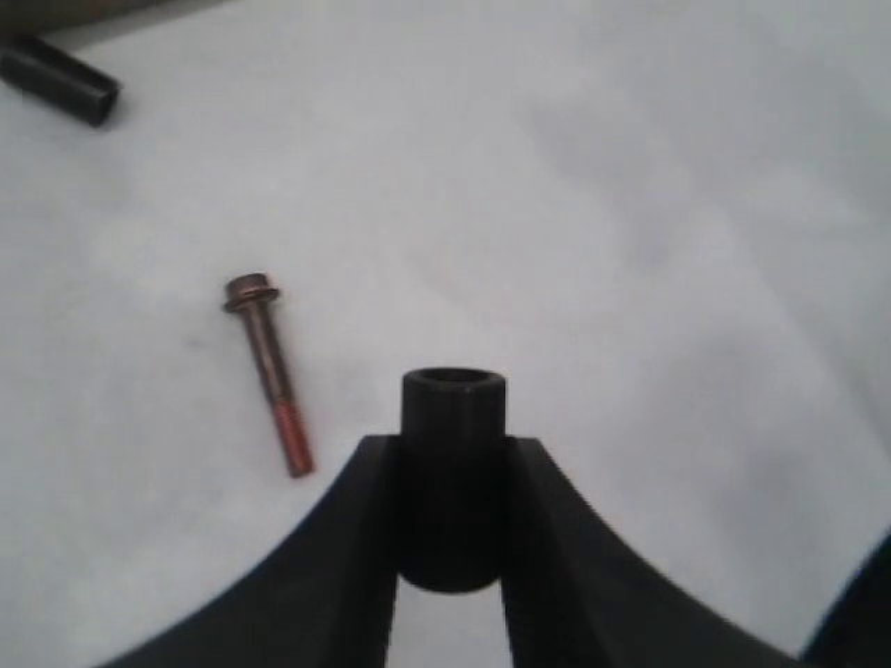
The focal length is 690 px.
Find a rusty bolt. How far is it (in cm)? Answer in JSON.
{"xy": [270, 370], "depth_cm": 22.7}
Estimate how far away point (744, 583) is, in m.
0.293
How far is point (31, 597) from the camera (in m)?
0.195
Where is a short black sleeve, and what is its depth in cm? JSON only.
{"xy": [454, 489], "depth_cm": 10.0}
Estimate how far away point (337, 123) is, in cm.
27.4
